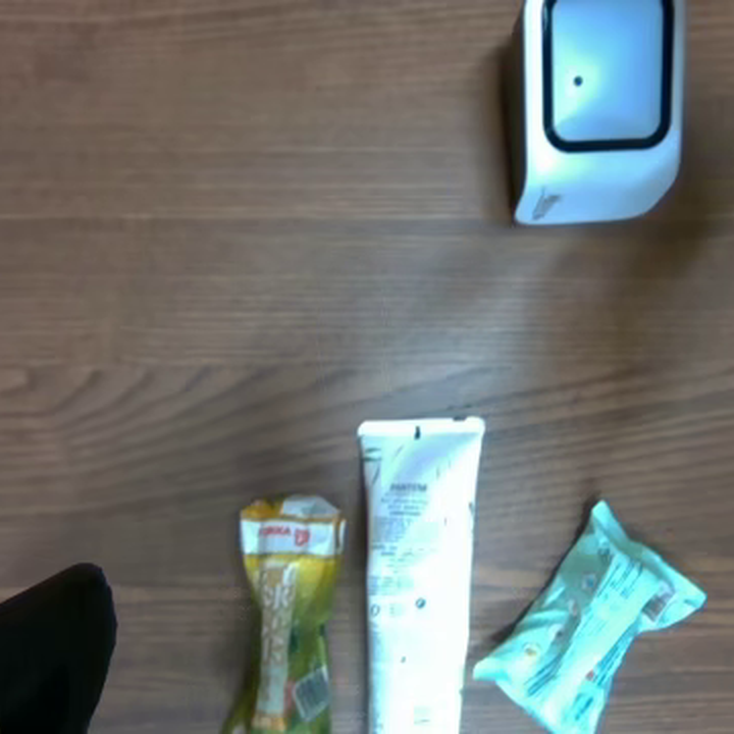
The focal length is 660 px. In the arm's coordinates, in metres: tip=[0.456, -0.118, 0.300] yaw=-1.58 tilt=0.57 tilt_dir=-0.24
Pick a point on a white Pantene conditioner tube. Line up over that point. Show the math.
White Pantene conditioner tube: pixel (421, 455)
Going straight down, the gripper lands at: (373, 474)
Error right in the picture ≈ 0.026 m
Error up in the picture ≈ 0.010 m
Picture right, in the arm's axes = (cos(yaw), sin(yaw)) = (cos(-1.58), sin(-1.58)) = (-0.009, -1.000)
Picture up, in the arm's axes = (-sin(yaw), cos(yaw)) = (1.000, -0.009)
Move = error right * picture right + error up * picture up = 0.026 * (-0.009, -1.000) + 0.010 * (1.000, -0.009) = (0.010, -0.026) m
Target = tip + move = (0.456, -0.118) + (0.010, -0.026) = (0.466, -0.144) m
Distance to move = sqrt(0.010^2 + (-0.026)^2) = 0.028 m
Lined up before moving (within 0.02 m)? 0.028 >= 0.02, so no
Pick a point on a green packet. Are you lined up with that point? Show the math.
Green packet: pixel (616, 594)
Going straight down, the gripper lands at: (373, 474)
Error right in the picture ≈ 0.138 m
Error up in the picture ≈ -0.067 m
Picture right, in the arm's axes = (cos(yaw), sin(yaw)) = (cos(-1.58), sin(-1.58)) = (-0.009, -1.000)
Picture up, in the arm's axes = (-sin(yaw), cos(yaw)) = (1.000, -0.009)
Move = error right * picture right + error up * picture up = 0.138 * (-0.009, -1.000) + (-0.067) * (1.000, -0.009) = (-0.068, -0.137) m
Target = tip + move = (0.456, -0.118) + (-0.068, -0.137) = (0.388, -0.255) m
Distance to move = sqrt((-0.068)^2 + (-0.137)^2) = 0.153 m
Lined up (within 0.02 m)? 0.153 >= 0.02, so no
